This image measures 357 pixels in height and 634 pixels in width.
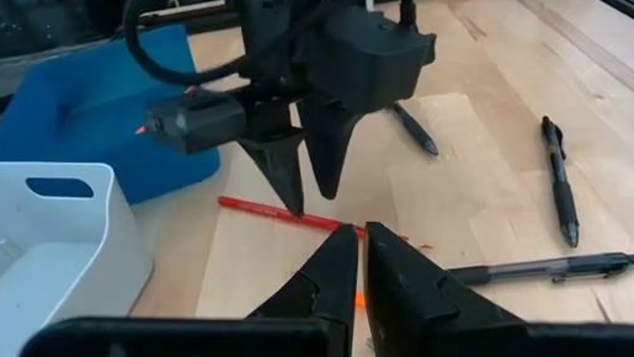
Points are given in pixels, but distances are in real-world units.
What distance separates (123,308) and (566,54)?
1.599 ft

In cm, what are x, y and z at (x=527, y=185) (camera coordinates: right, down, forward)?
(15.8, 0.5, 29.5)

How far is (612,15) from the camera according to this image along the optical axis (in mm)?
483

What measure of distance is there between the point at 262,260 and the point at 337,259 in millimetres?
212

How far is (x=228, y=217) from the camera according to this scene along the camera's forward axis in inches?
12.69

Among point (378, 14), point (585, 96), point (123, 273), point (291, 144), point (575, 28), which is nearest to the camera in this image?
point (378, 14)

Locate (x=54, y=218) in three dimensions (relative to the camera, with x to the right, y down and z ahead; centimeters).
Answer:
(-20.2, 3.1, 30.8)

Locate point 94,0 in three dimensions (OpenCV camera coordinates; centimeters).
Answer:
(-169.4, -135.2, 300.6)

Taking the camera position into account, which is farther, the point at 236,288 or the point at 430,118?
the point at 430,118

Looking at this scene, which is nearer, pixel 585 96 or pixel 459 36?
pixel 585 96

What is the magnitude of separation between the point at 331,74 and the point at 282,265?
14.2cm

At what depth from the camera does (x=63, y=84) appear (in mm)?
496

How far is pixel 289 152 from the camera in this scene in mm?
245

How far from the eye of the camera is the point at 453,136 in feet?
1.158

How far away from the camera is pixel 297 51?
0.680 ft

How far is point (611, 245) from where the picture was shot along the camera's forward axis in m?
0.246

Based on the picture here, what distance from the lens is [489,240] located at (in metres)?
0.264

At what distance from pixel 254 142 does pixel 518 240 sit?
18.3cm

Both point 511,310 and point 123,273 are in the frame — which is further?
point 123,273

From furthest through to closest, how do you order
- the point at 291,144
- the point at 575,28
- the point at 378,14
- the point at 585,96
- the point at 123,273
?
the point at 575,28, the point at 585,96, the point at 123,273, the point at 291,144, the point at 378,14

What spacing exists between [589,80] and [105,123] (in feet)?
1.738

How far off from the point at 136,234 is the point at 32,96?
289 millimetres

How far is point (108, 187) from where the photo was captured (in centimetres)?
24.5
